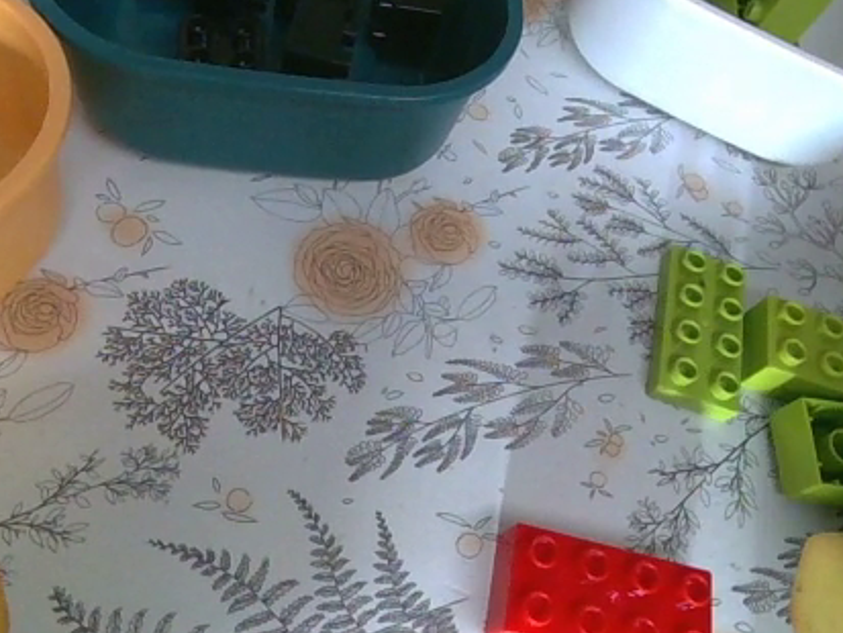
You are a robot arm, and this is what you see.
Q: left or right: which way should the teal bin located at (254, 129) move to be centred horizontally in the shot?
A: right
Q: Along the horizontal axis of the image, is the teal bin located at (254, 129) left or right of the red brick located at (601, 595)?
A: left
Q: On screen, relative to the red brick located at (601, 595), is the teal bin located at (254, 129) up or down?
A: up
